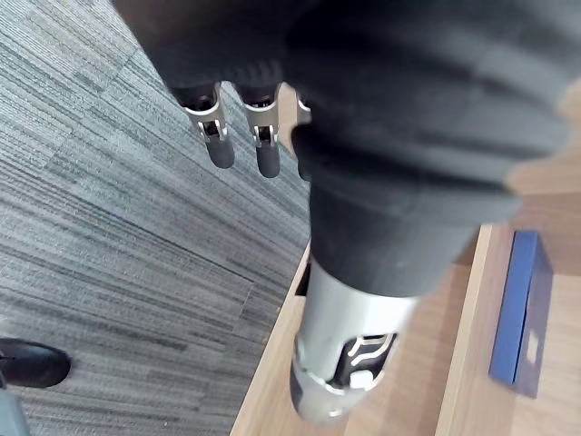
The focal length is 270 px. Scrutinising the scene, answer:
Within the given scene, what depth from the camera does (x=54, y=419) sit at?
0.463m

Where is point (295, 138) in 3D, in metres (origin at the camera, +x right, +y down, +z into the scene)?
(-0.001, -0.018, 0.057)

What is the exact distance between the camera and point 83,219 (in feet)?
1.613

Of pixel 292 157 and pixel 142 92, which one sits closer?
pixel 142 92

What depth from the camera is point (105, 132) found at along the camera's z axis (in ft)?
1.686

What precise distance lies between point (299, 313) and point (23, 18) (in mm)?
802

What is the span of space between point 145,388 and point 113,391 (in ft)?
0.189

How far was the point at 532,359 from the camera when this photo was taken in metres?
0.567

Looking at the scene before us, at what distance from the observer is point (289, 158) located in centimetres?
79.3

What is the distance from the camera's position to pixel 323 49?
4.3 cm

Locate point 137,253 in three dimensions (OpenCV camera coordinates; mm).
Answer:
(-321, 57, 548)

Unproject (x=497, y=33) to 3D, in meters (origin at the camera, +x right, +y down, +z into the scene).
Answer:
(0.026, -0.025, 0.036)

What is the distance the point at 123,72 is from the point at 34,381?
565mm

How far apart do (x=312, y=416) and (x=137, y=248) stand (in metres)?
0.567

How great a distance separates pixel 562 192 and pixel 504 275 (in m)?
0.197

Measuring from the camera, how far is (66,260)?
0.477 meters

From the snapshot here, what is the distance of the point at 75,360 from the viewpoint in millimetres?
483

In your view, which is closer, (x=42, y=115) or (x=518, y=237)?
(x=42, y=115)

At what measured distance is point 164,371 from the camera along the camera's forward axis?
0.581 metres

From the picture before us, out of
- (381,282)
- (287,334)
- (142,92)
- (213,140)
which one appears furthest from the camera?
(287,334)

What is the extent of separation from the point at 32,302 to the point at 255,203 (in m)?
0.463

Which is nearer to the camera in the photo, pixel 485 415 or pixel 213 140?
pixel 213 140

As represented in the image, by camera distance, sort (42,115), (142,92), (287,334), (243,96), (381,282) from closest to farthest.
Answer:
1. (381,282)
2. (243,96)
3. (42,115)
4. (142,92)
5. (287,334)
